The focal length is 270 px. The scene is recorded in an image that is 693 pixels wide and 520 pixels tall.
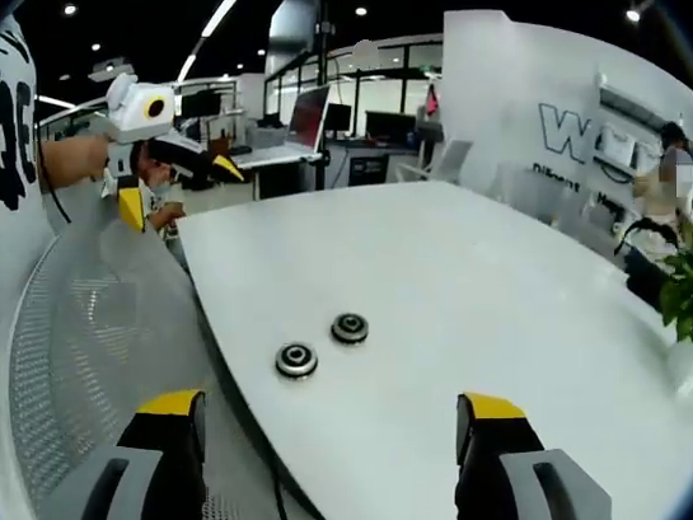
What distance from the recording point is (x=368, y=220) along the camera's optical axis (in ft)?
2.195

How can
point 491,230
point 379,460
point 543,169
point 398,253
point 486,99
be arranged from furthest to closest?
point 486,99 > point 543,169 > point 491,230 > point 398,253 > point 379,460

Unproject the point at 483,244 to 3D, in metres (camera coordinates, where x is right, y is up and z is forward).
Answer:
(0.352, 0.039, 0.626)

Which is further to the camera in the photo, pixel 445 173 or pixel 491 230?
pixel 445 173

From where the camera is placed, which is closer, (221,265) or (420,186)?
(221,265)

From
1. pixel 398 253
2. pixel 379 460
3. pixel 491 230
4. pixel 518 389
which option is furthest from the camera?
pixel 491 230

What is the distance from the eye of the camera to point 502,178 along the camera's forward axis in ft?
6.840

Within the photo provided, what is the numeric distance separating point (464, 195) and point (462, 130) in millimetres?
1574

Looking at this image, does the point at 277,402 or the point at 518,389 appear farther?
the point at 518,389

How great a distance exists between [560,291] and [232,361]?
64.5cm

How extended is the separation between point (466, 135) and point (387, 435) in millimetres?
2671

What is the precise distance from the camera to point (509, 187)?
80.98 inches

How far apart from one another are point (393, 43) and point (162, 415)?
4101 mm

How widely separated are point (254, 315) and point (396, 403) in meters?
0.204

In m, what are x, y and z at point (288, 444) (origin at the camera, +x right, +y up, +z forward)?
(-0.049, -0.161, 0.192)

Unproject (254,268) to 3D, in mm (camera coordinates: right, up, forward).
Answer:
(-150, -15, 425)

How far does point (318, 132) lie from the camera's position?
724 millimetres

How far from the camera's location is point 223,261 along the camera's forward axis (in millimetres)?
434

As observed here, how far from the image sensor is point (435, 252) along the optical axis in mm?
551

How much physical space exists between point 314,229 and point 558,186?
2234mm

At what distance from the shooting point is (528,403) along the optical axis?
234 mm

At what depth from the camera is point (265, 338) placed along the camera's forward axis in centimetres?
29.9

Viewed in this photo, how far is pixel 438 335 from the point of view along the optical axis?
335 mm
